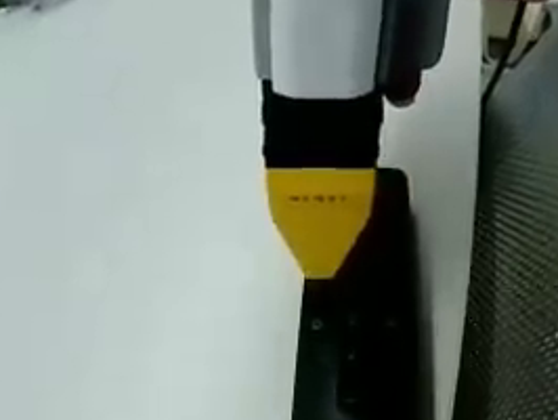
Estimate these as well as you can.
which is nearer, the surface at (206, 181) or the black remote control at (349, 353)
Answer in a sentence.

Of the surface at (206, 181) and the black remote control at (349, 353), the shallower in depth is the black remote control at (349, 353).

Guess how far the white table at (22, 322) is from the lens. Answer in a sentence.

Measured from the camera, the white table at (22, 322) is 16.5 cm away.

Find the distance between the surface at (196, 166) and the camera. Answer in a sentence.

The surface at (196, 166) lies at roughly 20.3 cm from the camera.

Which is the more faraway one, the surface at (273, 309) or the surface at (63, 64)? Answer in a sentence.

Given the surface at (273, 309) and the surface at (63, 64), the farther one from the lens is the surface at (63, 64).

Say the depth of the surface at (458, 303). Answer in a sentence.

The camera sees the surface at (458, 303) at a depth of 14.2 cm.

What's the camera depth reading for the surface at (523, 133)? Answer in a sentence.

Seen from the camera, the surface at (523, 133) lies at a depth of 16.8 cm.

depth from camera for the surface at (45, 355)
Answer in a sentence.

From where the picture was taken, the surface at (45, 355) is about 15.3 cm away.

